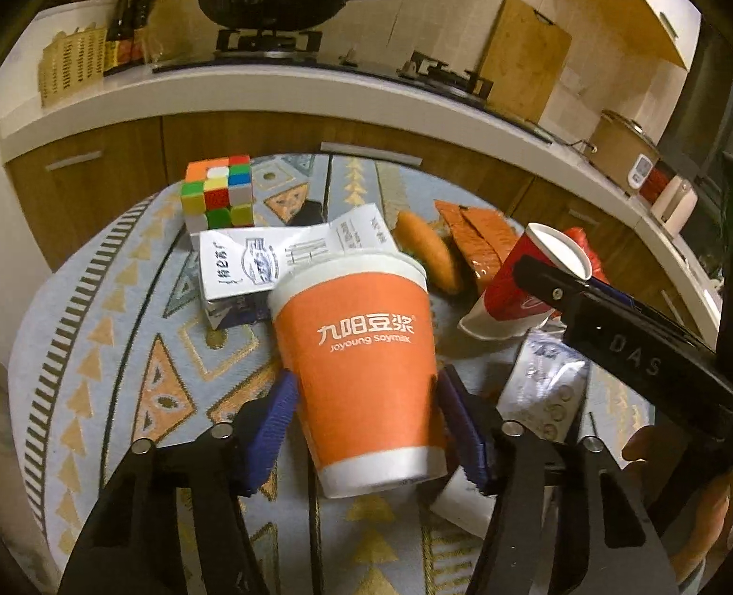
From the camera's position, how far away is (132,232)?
0.677ft

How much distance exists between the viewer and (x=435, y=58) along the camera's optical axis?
0.671 meters

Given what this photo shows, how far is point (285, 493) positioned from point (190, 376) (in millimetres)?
89

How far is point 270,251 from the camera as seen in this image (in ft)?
0.609

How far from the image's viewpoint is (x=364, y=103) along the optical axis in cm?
30.0

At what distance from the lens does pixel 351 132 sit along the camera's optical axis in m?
0.342

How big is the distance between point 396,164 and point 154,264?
0.330 m

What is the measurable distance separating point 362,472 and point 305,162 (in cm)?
33.6

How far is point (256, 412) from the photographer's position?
0.086 m

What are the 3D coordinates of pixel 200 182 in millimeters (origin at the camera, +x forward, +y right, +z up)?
(181, -124, 87)

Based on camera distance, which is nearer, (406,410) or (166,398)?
(406,410)

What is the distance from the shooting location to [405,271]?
0.139m

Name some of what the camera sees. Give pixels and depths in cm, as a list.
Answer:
- grey-blue patterned cloth (131, 329): 15.5 cm
- tall orange-and-white paper soymilk cup (360, 361): 11.5 cm
- carrot (426, 252): 22.5 cm

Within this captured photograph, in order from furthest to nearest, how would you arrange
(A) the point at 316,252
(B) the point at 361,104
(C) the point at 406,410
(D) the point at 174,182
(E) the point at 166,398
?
(D) the point at 174,182 > (B) the point at 361,104 > (A) the point at 316,252 > (E) the point at 166,398 > (C) the point at 406,410

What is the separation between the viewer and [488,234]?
9.43 inches

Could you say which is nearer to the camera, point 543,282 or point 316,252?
point 543,282

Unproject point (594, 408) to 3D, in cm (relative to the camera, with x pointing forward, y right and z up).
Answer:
(19.1, 20.8, -10.1)

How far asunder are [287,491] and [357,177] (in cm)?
31.8
